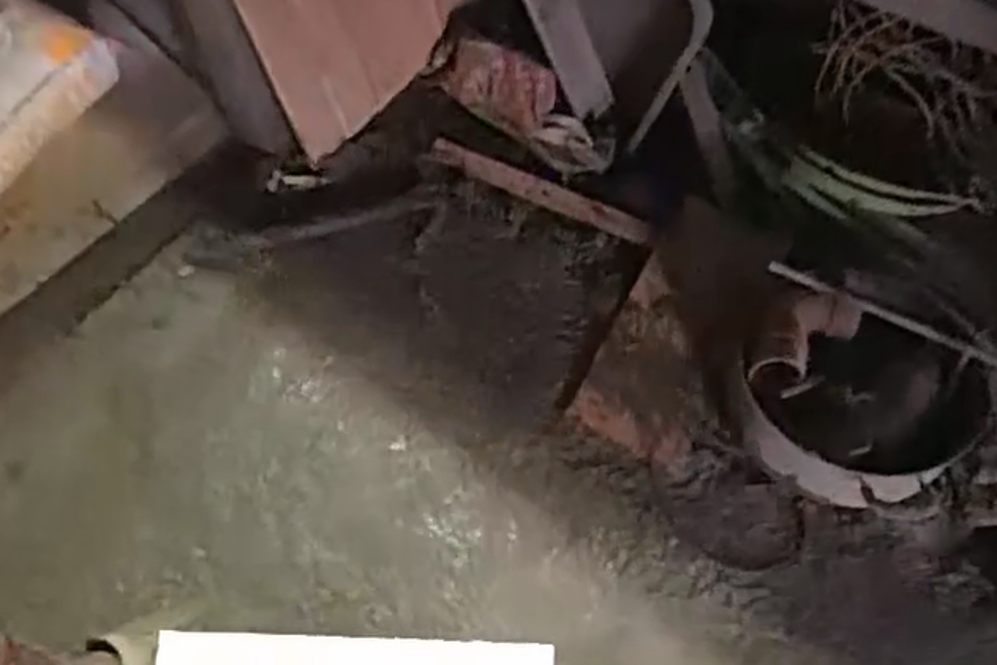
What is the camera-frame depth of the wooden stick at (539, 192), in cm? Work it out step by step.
Edges: (431, 148), (653, 238)
True size parallel to the image plane ≈ 33.2 cm
Size in pixels = √((653 - 431)² + (238 - 148)²) = 240 px
Focal length ≈ 970 px
Depth = focal length · true size / size in pixels = 970 · 33.2 / 240 = 134.2 cm
